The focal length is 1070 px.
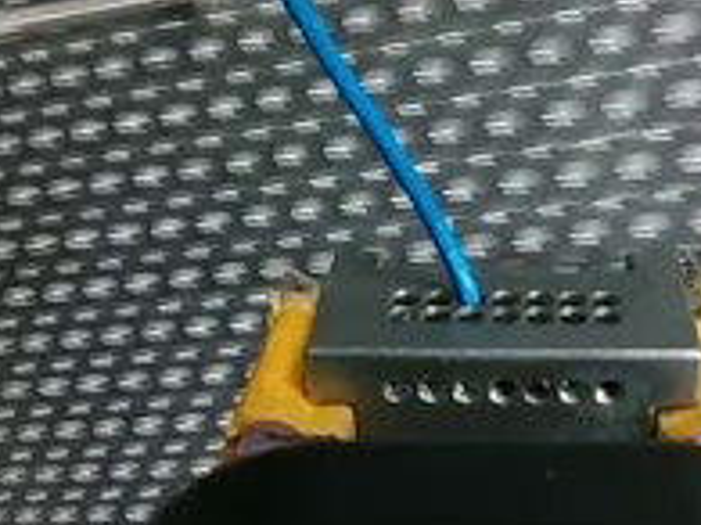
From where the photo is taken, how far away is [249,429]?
11.7cm

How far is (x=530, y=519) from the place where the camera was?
79 millimetres

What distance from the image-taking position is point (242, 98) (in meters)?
0.385

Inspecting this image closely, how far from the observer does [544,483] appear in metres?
0.083

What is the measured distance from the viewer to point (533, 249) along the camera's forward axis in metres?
0.357

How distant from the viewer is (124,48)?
39.8cm

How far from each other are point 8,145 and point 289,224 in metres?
0.118

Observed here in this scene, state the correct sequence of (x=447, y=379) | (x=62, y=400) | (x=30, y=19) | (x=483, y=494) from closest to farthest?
(x=483, y=494)
(x=447, y=379)
(x=30, y=19)
(x=62, y=400)

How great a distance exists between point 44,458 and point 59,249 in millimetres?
103

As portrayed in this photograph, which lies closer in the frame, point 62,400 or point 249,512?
point 249,512

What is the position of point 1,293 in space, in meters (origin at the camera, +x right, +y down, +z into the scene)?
(-0.141, 0.013, 0.465)

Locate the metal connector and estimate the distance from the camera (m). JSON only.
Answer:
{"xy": [533, 343], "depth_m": 0.114}

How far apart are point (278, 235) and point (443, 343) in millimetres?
286

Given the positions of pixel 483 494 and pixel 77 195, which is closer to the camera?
pixel 483 494

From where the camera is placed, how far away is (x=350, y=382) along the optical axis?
4.68 inches

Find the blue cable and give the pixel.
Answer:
(336,55)

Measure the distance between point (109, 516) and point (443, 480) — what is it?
1.412ft

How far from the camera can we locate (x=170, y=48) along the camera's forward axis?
390 mm

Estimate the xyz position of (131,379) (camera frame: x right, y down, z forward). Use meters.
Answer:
(-0.088, 0.047, 0.454)
